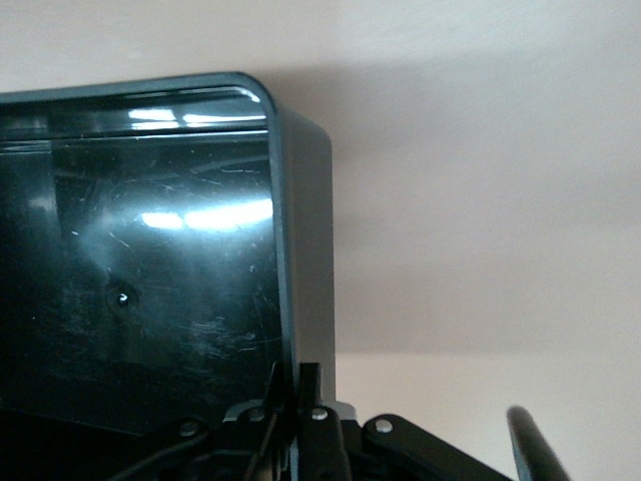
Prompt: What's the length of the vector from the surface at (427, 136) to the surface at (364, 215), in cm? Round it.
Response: They're about 8 cm apart.

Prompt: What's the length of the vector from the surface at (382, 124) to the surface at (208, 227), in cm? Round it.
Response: They're about 15 cm apart.

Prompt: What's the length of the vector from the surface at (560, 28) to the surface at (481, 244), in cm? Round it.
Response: They're about 16 cm apart.

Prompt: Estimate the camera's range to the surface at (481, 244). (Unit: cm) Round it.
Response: It's roughly 31 cm from the lens.

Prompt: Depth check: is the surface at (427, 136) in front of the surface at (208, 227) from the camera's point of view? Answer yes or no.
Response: no

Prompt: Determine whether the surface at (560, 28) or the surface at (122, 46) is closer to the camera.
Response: That's the surface at (560, 28).

